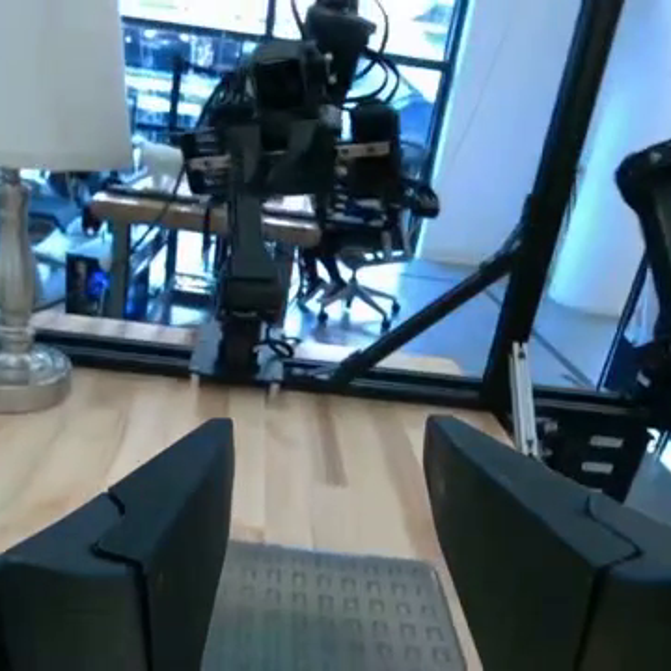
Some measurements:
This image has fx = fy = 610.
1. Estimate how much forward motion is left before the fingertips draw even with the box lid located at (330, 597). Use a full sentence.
The approach-axis offset between the TCP and the box lid located at (330, 597) is 218 millimeters.
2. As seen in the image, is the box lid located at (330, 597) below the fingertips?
Yes.
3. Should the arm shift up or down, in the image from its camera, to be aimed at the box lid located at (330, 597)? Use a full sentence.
For the fingers to point right at the box lid located at (330, 597), the wrist-cam view says move down.
